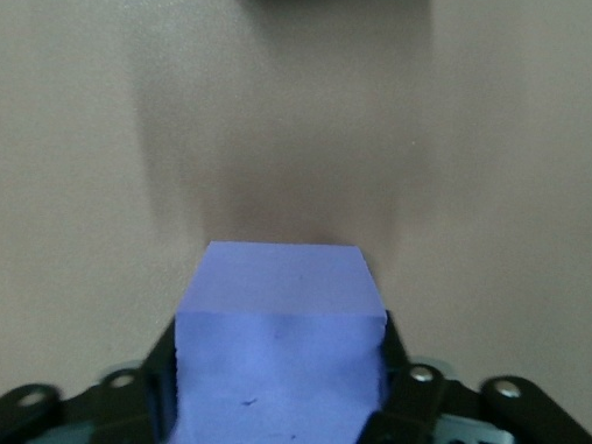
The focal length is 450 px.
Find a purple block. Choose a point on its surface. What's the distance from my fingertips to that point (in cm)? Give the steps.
Where the fingertips would meet: pixel (283, 330), depth ≈ 16.4 cm
Purple block: pixel (280, 322), depth ≈ 12.3 cm
Forward = object depth − fingertip depth = 12.3 − 16.4 = -4.1 cm
Right of the fingertips ≈ 0.2 cm
Down from the fingertips ≈ -1.7 cm
Total distance = √(forward² + right² + down²) = √((-4.1)² + 0.2² + (-1.7)²) = 4.4 cm
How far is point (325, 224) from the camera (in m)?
0.182
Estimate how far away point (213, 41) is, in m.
0.167
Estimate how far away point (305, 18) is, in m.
0.168
